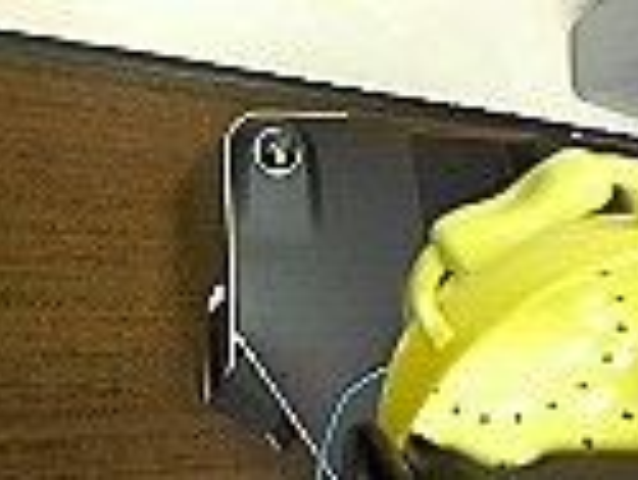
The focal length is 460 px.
The spot at pixel [196, 53] is less than 45 inches from camera, true? Format: JSON
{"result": true}
Tell me the distance from the viewpoint to the spot at pixel [436, 94]. In inches, please. Format: JSON
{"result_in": 37.7}
I'm trying to tell which is farther from the camera, the spot at pixel [216, 94] or the spot at pixel [232, 400]. Format: JSON
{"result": "spot at pixel [216, 94]"}
